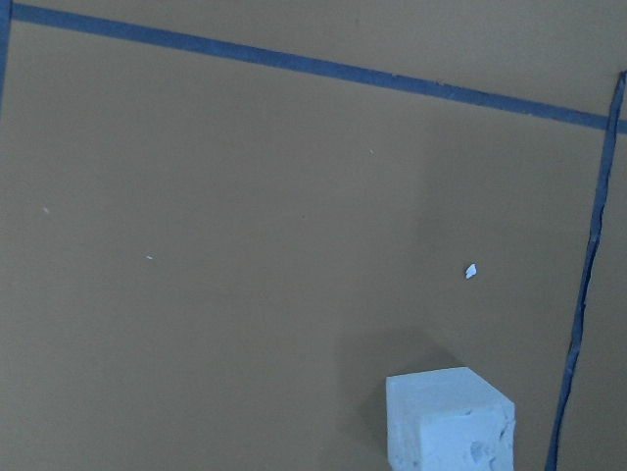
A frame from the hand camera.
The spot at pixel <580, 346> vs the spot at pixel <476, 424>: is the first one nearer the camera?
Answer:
no
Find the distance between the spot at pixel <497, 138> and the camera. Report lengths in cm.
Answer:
31
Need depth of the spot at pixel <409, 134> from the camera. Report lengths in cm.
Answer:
30
